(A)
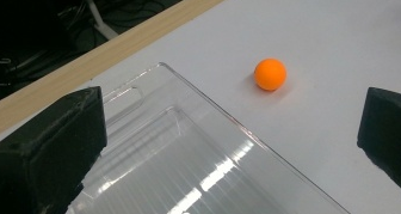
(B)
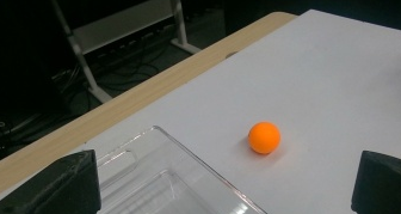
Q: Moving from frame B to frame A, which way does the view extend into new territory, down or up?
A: down
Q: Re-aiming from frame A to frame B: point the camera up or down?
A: up
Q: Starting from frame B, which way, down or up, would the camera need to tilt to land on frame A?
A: down
